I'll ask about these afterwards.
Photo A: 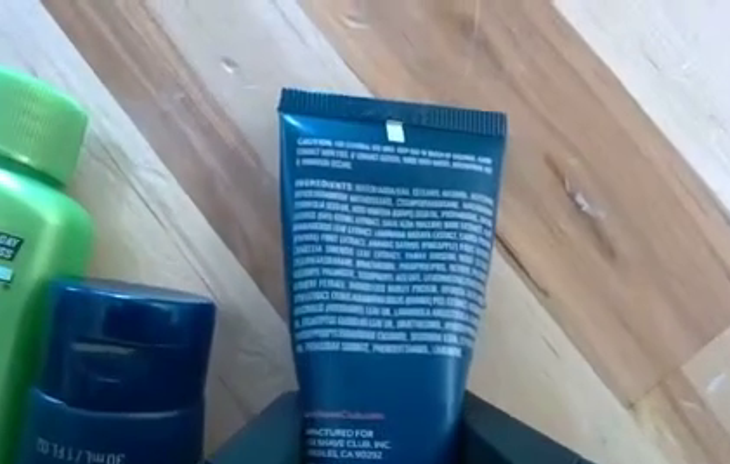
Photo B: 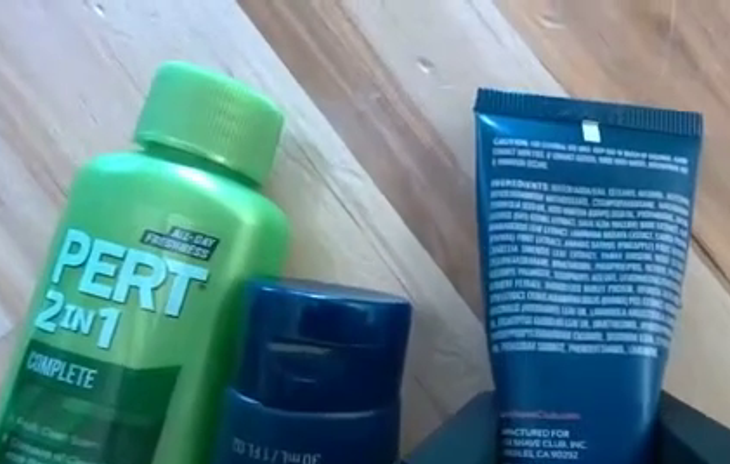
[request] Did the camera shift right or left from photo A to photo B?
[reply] left
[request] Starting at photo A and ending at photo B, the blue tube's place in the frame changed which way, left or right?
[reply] right
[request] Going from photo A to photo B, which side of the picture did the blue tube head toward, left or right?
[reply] right
